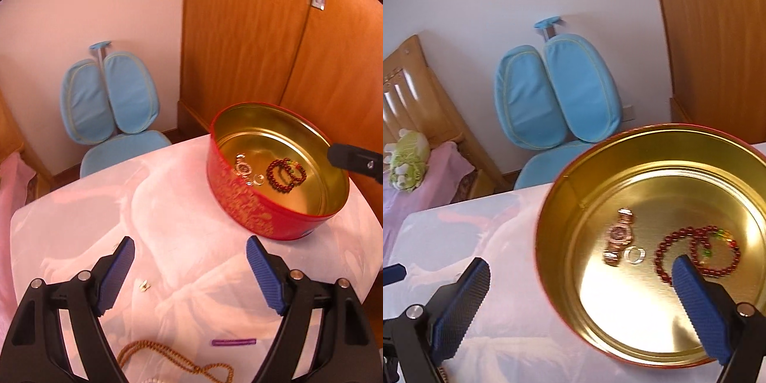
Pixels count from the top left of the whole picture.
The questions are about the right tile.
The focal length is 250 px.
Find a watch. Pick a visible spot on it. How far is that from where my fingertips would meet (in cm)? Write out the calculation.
Where the fingertips would meet: at (585, 259), depth ≈ 12.9 cm
Watch: at (619, 235), depth ≈ 29.2 cm
Forward = object depth - fingertip depth = 29.2 - 12.9 = 16.3 cm
Right of the fingertips ≈ 4.3 cm
Down from the fingertips ≈ 1.6 cm
Straight-line distance = √(forward² + right² + down²) = √(16.3² + 4.3² + 1.6²) = 16.9 cm
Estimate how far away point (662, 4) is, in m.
0.772
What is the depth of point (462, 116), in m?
1.184
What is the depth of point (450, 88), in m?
1.049
